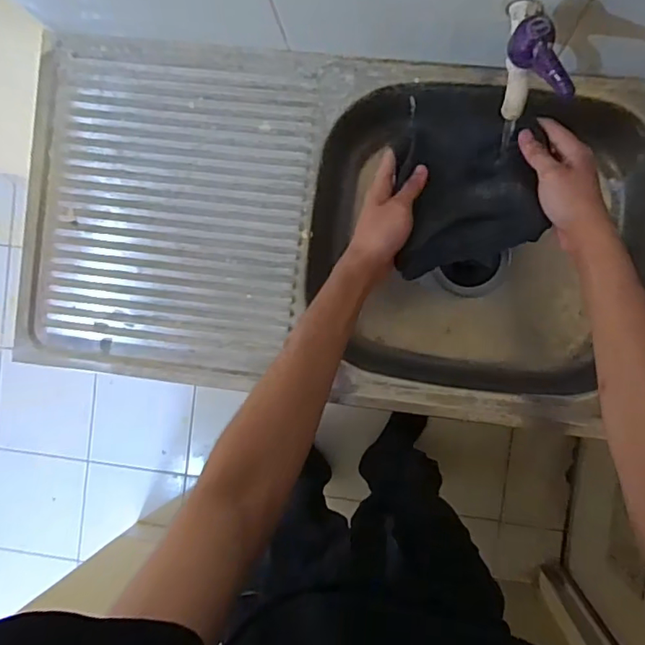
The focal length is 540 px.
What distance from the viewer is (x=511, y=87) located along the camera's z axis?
1.664 ft

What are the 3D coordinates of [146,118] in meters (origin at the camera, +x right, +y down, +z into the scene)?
(-0.214, -0.249, 0.690)

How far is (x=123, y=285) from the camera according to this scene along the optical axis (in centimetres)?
69.2

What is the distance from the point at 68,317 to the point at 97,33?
1.110 feet

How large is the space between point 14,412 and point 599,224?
1.678m

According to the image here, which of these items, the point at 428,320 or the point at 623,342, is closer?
the point at 623,342

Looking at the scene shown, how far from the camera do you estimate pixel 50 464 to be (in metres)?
1.691

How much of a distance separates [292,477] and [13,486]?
5.265ft

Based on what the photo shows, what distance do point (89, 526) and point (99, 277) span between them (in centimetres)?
123.3

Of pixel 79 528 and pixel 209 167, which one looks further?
pixel 79 528

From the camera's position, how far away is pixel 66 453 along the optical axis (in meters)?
1.655

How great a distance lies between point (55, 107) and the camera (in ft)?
2.284

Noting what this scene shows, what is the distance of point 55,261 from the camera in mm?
700

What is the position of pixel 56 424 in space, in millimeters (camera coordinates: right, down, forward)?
(-788, 304, 1652)

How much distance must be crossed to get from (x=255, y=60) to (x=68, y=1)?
20.7cm

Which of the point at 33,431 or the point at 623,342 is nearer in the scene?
the point at 623,342

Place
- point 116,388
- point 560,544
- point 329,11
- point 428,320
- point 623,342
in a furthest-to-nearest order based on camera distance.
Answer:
point 116,388, point 560,544, point 428,320, point 329,11, point 623,342

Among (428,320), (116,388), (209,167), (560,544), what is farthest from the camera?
(116,388)

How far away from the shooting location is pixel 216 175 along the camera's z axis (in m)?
0.677

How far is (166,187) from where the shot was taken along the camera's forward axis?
0.690m

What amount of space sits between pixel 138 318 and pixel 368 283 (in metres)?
0.312

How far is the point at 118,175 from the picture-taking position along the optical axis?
2.280 ft

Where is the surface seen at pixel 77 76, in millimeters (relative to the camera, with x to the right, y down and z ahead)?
(-299, -301, 695)
